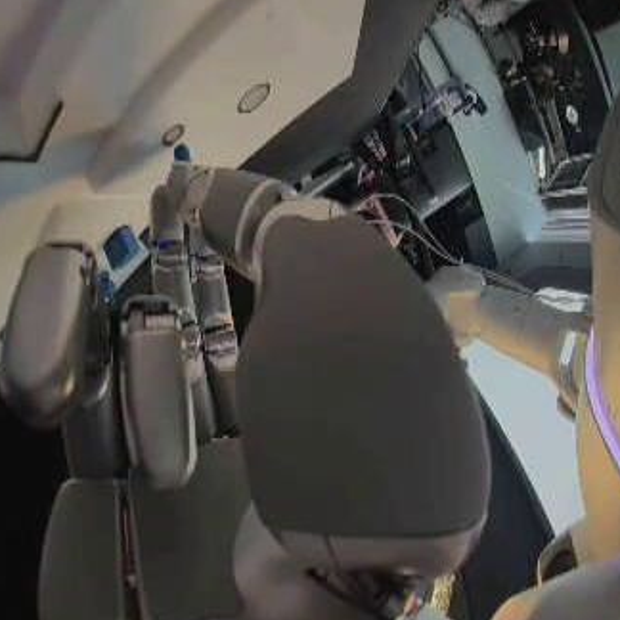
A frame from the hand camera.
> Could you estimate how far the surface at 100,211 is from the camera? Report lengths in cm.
10.5
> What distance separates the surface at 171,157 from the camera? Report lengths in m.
0.117
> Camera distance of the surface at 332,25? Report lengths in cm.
10.6
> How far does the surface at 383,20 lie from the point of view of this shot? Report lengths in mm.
132
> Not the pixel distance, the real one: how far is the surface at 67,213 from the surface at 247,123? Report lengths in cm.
11.7
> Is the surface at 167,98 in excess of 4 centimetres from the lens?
yes
